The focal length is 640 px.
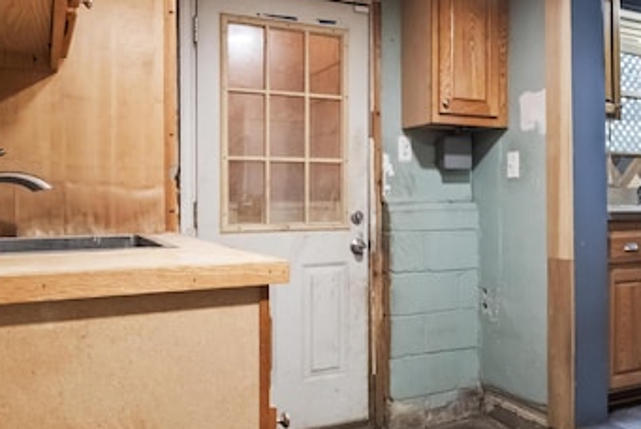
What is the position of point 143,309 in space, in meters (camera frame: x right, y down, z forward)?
(-0.25, 0.14, 1.00)

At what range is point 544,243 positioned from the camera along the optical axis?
277 cm

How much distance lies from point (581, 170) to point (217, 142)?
158cm

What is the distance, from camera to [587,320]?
103 inches

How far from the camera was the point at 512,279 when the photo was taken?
2.98 meters

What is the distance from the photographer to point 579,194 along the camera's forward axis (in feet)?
8.60

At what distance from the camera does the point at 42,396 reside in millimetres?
951

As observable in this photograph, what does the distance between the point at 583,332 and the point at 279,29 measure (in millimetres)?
1911

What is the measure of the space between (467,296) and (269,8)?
66.0 inches

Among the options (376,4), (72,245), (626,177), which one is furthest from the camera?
(626,177)

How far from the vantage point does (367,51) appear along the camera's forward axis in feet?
10.2

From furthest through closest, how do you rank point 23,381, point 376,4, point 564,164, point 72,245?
point 376,4
point 564,164
point 72,245
point 23,381

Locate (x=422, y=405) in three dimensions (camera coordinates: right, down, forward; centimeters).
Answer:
(50, 94, 311)

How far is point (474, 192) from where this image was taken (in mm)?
3251

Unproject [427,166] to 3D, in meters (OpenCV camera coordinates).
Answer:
(0.54, -0.24, 3.18)

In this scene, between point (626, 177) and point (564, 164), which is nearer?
point (564, 164)

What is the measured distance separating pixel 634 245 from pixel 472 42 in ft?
4.00

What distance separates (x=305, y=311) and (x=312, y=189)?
22.4 inches

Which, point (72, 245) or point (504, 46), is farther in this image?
point (504, 46)

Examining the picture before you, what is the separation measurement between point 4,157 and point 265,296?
3.95 ft

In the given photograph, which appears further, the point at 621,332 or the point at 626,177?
the point at 626,177

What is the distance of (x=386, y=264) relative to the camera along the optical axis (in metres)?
3.13

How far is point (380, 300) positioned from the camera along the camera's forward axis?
10.2 feet
